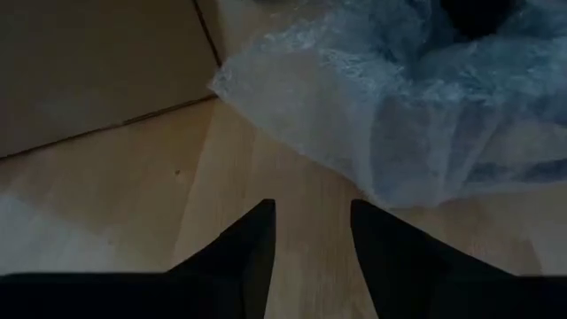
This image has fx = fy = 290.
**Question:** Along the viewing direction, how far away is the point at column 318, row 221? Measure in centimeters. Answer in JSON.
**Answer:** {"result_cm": 19}

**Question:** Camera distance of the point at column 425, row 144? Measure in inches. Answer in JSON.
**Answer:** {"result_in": 5}

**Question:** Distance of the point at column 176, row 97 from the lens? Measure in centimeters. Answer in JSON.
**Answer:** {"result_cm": 26}

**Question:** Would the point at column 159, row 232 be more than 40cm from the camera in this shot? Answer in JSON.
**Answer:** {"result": false}

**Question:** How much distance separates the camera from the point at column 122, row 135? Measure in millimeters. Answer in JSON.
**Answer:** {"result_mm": 266}

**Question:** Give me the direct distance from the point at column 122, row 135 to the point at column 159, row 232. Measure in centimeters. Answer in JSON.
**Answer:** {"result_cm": 12}

